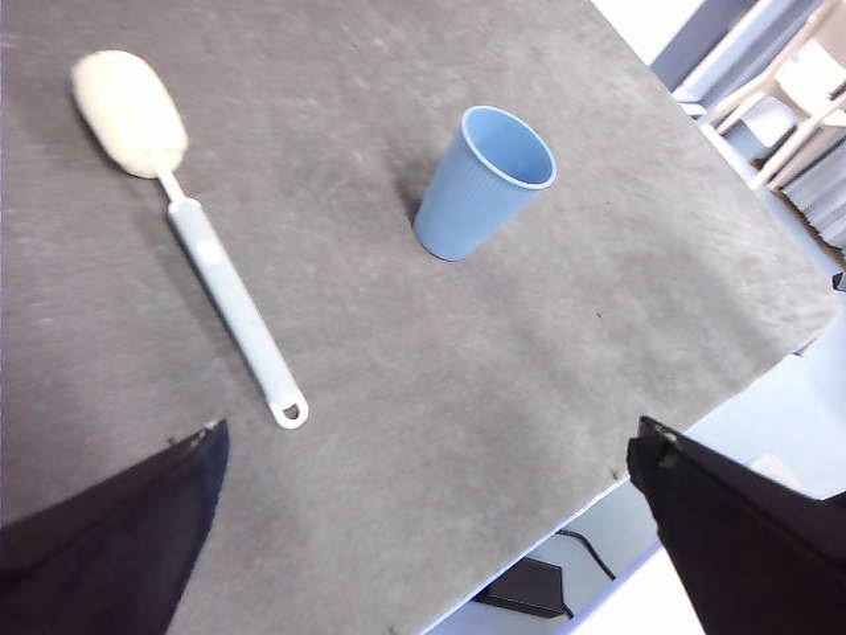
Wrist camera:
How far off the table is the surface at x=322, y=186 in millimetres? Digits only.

0

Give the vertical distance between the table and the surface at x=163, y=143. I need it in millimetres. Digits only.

27

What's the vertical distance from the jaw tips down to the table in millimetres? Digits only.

218

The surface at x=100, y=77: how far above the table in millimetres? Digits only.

43

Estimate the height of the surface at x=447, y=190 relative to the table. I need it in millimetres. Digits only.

59

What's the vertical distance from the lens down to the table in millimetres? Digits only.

327

